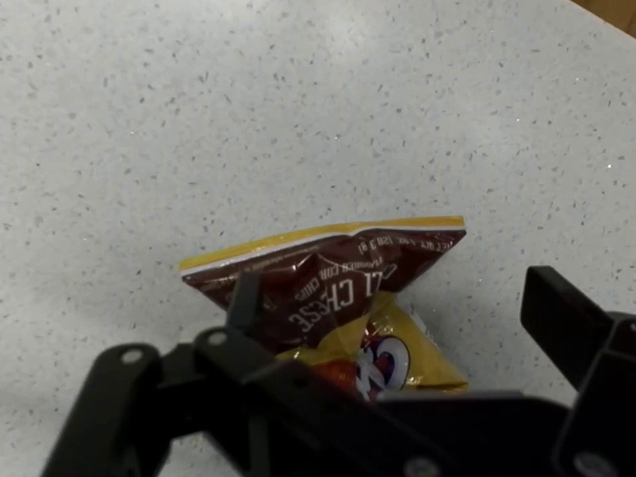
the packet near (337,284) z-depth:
19 cm
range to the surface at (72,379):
25 cm
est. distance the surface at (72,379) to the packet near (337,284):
16 cm
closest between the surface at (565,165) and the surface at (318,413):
the surface at (318,413)
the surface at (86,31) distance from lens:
22 cm
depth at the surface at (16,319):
24 cm
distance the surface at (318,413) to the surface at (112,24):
21 cm
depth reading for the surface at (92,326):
24 cm
